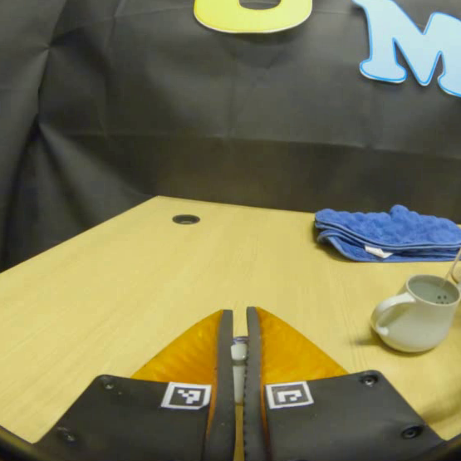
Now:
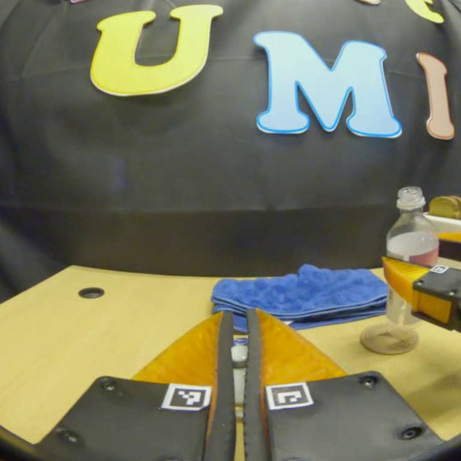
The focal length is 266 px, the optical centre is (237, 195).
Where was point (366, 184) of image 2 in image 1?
[453, 139]
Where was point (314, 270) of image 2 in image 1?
[406, 210]
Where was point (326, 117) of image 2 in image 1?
[421, 73]
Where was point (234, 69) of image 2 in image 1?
[334, 21]
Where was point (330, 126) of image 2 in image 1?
[424, 81]
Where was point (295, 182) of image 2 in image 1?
[392, 127]
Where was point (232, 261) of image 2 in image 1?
[330, 194]
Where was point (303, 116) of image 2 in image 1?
[401, 69]
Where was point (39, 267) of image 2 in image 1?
[121, 197]
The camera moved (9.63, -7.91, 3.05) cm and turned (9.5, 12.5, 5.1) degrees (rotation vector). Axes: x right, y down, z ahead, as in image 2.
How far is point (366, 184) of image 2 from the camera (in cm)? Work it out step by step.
Same point in image 1: (453, 139)
Lens distortion: too large to triangulate
Depth by eye ≈ 61.1 cm
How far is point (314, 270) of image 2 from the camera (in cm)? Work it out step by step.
Same point in image 1: (406, 210)
Lens distortion: too large to triangulate
Depth by eye ≈ 51.4 cm
